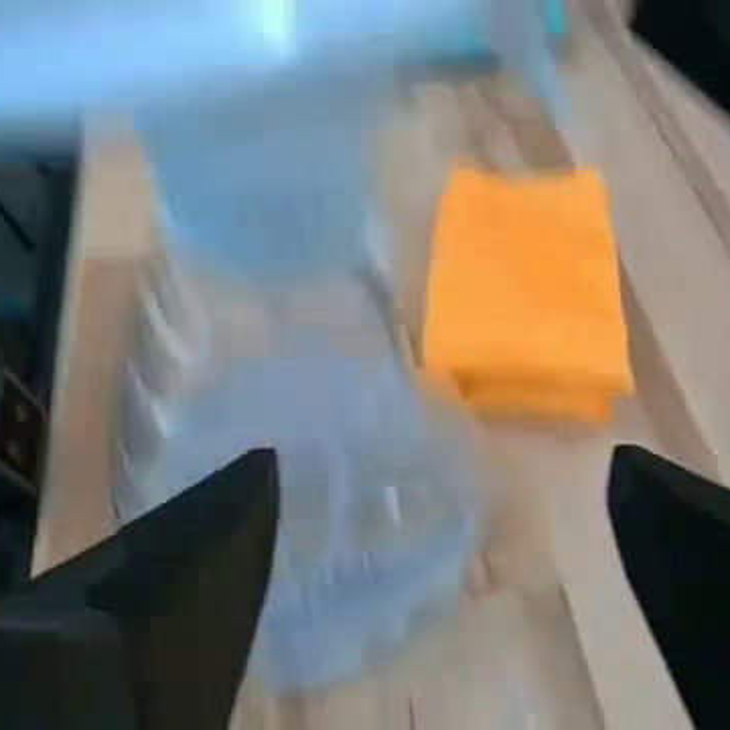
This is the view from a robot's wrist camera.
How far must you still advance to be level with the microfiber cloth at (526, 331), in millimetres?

217 millimetres

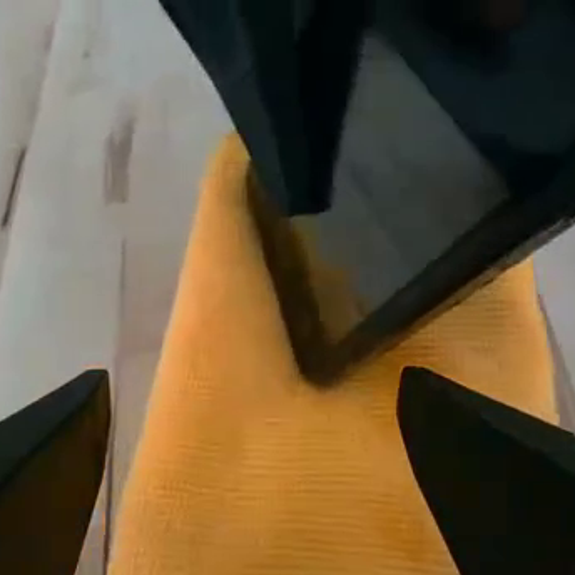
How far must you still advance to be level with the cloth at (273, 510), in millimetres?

6 millimetres

